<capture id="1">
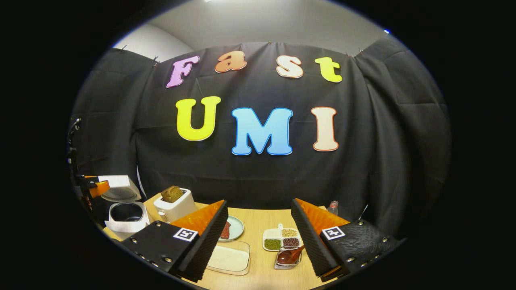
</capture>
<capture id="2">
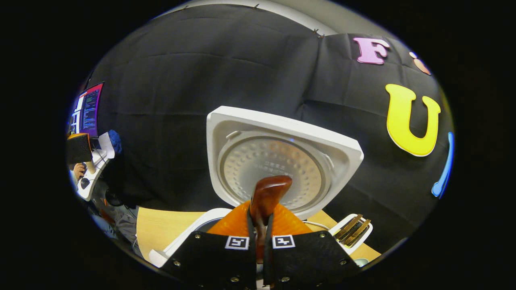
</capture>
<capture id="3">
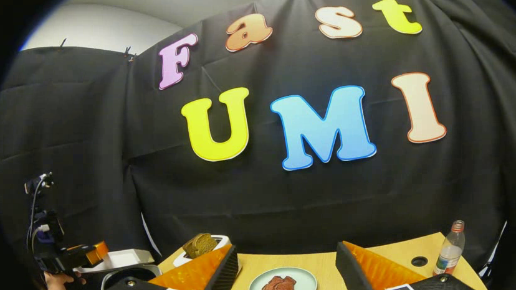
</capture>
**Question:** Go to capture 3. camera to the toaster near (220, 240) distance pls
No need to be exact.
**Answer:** 56 cm

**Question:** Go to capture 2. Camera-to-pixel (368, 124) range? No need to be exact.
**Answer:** 40 cm

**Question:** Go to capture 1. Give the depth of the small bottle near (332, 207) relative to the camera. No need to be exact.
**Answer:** 37 cm

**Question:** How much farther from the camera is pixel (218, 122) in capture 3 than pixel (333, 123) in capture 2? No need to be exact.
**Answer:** 29 cm

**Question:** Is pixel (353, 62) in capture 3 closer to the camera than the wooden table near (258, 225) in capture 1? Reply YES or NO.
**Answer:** NO

